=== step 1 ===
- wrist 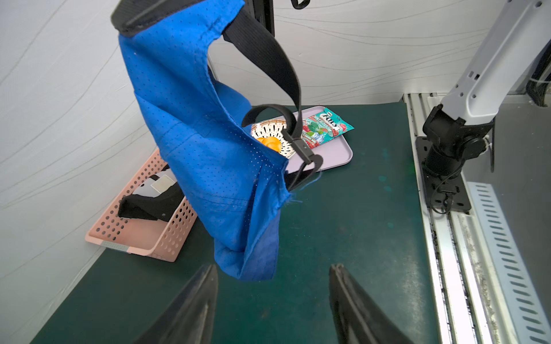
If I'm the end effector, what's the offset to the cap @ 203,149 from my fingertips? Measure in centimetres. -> left 5.3 centimetres / up 3.2 centimetres / forward 7.5 centimetres
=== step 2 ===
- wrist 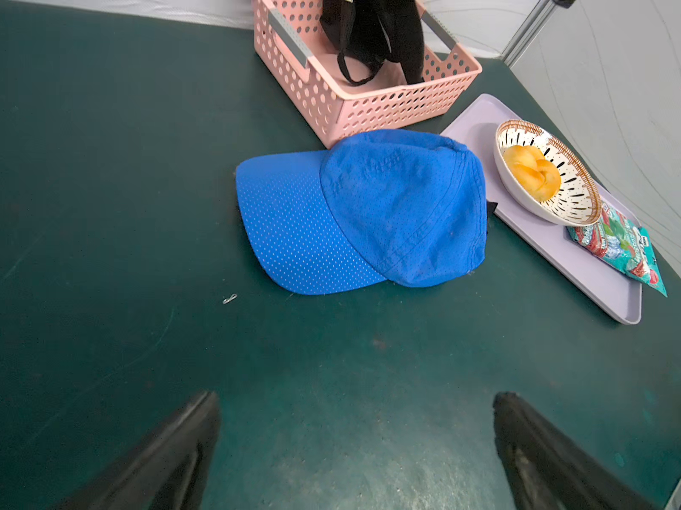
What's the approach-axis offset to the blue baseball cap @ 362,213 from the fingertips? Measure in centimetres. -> about 19.4 centimetres
